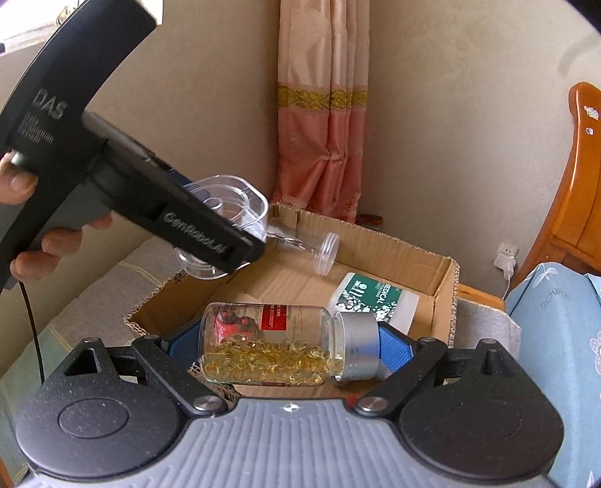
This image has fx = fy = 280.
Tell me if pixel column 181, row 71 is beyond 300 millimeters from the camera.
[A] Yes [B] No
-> [A]
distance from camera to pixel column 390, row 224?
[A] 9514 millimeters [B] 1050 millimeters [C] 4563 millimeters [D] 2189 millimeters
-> [B]
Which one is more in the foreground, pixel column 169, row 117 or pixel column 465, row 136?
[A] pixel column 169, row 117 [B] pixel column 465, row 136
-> [A]
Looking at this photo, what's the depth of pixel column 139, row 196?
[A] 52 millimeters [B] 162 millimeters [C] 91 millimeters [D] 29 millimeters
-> [C]
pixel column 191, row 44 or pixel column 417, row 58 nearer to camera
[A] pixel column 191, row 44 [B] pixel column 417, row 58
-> [A]
